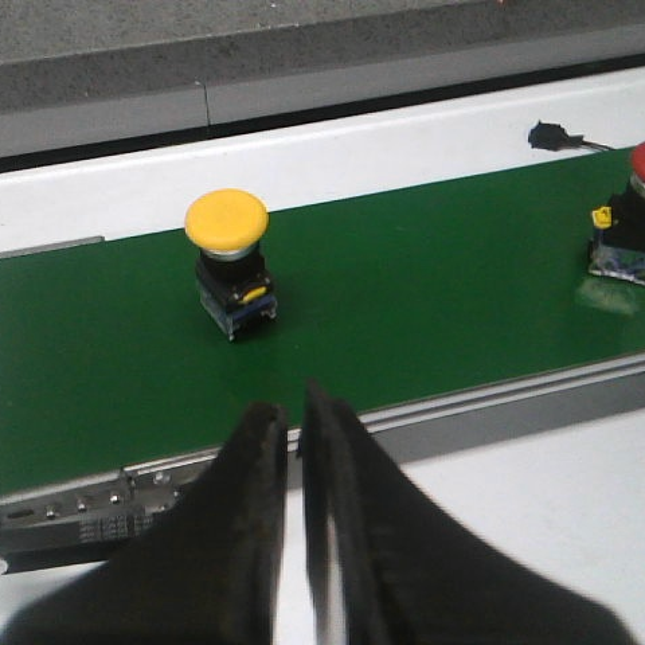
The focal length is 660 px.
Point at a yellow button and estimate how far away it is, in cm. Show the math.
Pixel: (227, 221)
Opposite edges: (186, 219), (268, 219)
Size in pixels = 268 - 186 = 82 px
Actual size: about 3.8 cm
Depth = focal length * actual size / size in pixels = 660 * 3.8 / 82 = 30.6 cm
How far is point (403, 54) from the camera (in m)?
0.545
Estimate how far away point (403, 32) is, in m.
0.528
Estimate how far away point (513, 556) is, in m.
0.344
